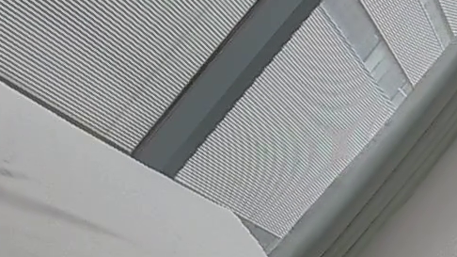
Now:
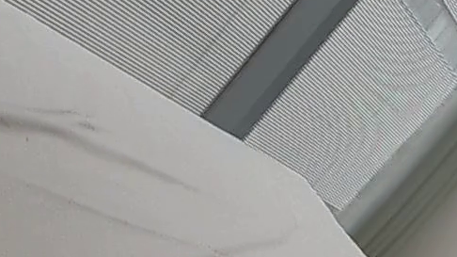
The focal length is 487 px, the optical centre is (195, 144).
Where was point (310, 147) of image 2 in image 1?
[245, 180]
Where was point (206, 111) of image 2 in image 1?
[137, 147]
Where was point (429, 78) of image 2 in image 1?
[359, 114]
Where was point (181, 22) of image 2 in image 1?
[110, 60]
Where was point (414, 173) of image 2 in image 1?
[345, 207]
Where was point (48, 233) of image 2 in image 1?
out of view
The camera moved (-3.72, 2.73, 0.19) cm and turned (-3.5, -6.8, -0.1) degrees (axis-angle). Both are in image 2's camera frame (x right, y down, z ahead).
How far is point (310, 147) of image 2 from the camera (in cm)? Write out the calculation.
Match in image 1: (245, 180)
Lens distortion: small
With the camera's turn undone = (245, 180) rotated by (3.5, 6.8, 0.1) degrees = (304, 151)
Parallax in x = 304 − 310 = -6 px, too small to triangulate
Estimated depth ≈ 172.0 cm
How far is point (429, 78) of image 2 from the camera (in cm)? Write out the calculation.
Match in image 1: (359, 114)
Lens distortion: too large to triangulate
Estimated depth ≈ 176.7 cm
